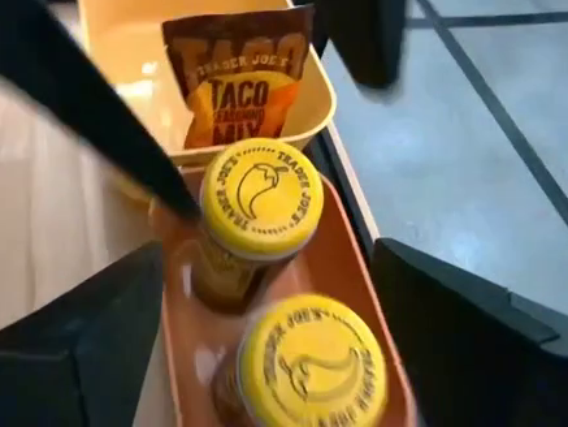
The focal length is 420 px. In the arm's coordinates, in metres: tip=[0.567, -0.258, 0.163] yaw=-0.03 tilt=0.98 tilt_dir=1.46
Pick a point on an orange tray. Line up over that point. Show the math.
Orange tray: at (203, 333)
Where the gripper would land: (212, 379)
Offset right in the picture ≈ -0.006 m
Offset up in the picture ≈ 0.024 m
Picture right, in the arm's axes = (cos(yaw), sin(yaw)) = (cos(-0.03), sin(-0.03)) = (1.000, -0.030)
Picture up, in the arm's axes = (-sin(yaw), cos(yaw)) = (0.030, 1.000)
Move = offset right × picture right + offset up × picture up = -0.006 × (1.000, -0.030) + 0.024 × (0.030, 1.000) = (-0.005, 0.024) m
Target = tip + move = (0.567, -0.258) + (-0.005, 0.024) = (0.562, -0.234) m
Length of the move = √((-0.005)² + 0.024²) = 0.025 m
Already lined up (within 0.02 m)? 0.025 ≥ 0.02, so no
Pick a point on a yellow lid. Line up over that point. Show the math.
Yellow lid: at (312, 370)
Where the gripper would land: (212, 379)
Offset right in the picture ≈ 0.022 m
Offset up in the picture ≈ -0.016 m (measured in the arm's xy plane; from this camera angle, the point appears above the landing spot)
Picture right, in the arm's axes = (cos(yaw), sin(yaw)) = (cos(-0.03), sin(-0.03)) = (1.000, -0.030)
Picture up, in the arm's axes = (-sin(yaw), cos(yaw)) = (0.030, 1.000)
Move = offset right × picture right + offset up × picture up = 0.022 × (1.000, -0.030) + (-0.016) × (0.030, 1.000) = (0.022, -0.017) m
Target = tip + move = (0.567, -0.258) + (0.022, -0.017) = (0.589, -0.275) m
Length of the move = √(0.022² + (-0.017)²) = 0.028 m
Already lined up (within 0.02 m)? 0.028 ≥ 0.02, so no
